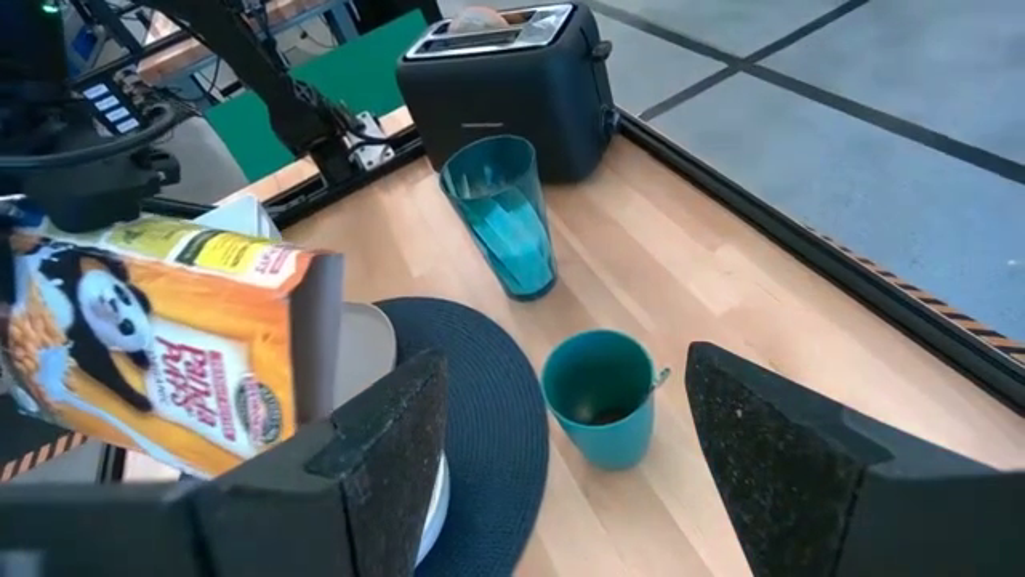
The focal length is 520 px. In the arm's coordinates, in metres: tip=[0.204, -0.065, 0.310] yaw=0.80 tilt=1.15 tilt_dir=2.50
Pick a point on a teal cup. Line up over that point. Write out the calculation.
Teal cup: pixel (601, 398)
Spot straight below the gripper: below the picture
Offset right in the picture: about -0.019 m
Offset up in the picture: about 0.169 m
Picture right, in the arm's axes = (cos(yaw), sin(yaw)) = (cos(0.80), sin(0.80)) = (0.697, 0.717)
Picture up, in the arm's axes = (-sin(yaw), cos(yaw)) = (-0.717, 0.697)
Move = offset right * picture right + offset up * picture up = -0.019 * (0.697, 0.717) + 0.169 * (-0.717, 0.697) = (-0.134, 0.104) m
Goal = tip + move = (0.204, -0.065) + (-0.134, 0.104) = (0.070, 0.039) m
Length of the move = sqrt((-0.134)^2 + 0.104^2) = 0.170 m
Lined up to begin with (within 0.02 m)? 0.170 >= 0.02, so no
